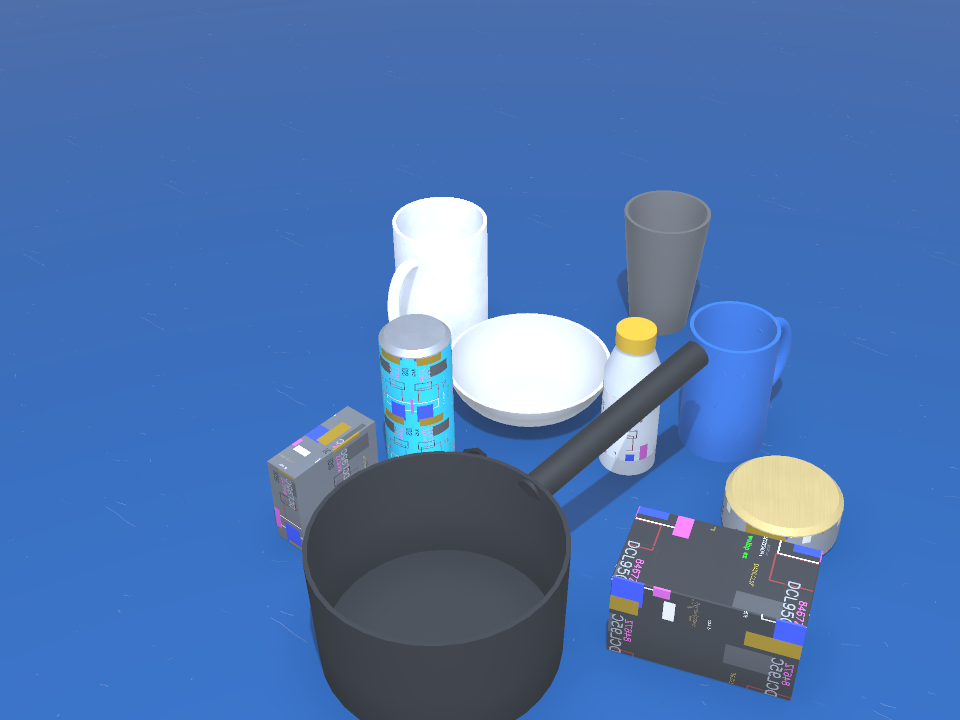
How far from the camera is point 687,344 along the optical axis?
888 millimetres

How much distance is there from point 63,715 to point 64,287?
1.686 feet

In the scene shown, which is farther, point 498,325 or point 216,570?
point 498,325

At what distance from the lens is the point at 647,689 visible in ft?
2.61

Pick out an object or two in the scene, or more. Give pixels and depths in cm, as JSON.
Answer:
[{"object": "can", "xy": [784, 501], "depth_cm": 88.4}]

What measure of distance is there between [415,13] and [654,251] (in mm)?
825

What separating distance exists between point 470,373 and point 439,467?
0.21 meters

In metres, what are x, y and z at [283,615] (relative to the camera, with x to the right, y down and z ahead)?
(-0.137, 0.178, 0.850)

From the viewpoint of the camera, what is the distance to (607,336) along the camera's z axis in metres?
1.11

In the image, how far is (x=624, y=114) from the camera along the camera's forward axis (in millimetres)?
1465

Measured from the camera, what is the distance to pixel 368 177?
134.9 cm

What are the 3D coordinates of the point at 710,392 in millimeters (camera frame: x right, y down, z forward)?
(176, 25, 935)

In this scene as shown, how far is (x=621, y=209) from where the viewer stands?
1287 mm

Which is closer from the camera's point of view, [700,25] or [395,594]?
[395,594]

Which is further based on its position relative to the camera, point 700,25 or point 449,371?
point 700,25

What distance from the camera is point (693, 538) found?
80.5cm

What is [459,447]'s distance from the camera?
989 millimetres

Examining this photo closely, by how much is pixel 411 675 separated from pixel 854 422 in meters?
0.47
